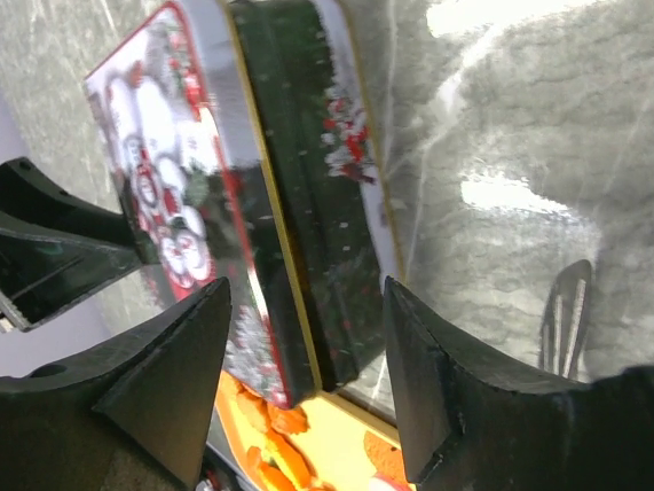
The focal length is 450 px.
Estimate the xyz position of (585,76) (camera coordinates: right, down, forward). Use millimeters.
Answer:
(78, -51, 134)

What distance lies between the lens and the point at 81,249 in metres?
0.271

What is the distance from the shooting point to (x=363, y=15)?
0.176 metres

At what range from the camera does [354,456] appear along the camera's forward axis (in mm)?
334

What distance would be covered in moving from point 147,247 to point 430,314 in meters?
0.206

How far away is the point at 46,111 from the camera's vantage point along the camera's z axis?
0.529m

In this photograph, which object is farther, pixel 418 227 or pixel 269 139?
pixel 418 227

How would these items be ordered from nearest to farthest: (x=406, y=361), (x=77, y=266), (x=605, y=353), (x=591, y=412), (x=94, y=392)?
(x=591, y=412) < (x=94, y=392) < (x=406, y=361) < (x=605, y=353) < (x=77, y=266)

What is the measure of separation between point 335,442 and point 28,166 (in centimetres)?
30.4

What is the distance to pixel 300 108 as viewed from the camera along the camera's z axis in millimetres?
166

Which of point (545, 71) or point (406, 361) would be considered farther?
point (545, 71)

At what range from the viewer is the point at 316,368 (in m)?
0.191

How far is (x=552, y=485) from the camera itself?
4.7 centimetres

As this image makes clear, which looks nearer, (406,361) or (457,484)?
(457,484)

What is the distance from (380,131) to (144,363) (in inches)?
5.70

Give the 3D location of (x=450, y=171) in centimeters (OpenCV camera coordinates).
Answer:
(4.9, -3.0, 18.0)

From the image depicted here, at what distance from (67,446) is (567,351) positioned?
17.6 centimetres

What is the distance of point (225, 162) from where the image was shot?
155 millimetres

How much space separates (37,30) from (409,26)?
441 millimetres

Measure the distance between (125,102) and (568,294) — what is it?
0.677 ft

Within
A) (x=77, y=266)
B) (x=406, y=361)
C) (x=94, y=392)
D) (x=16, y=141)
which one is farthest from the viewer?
(x=16, y=141)

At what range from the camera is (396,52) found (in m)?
0.174

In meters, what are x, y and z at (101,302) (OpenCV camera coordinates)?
(-0.385, 0.097, 0.761)
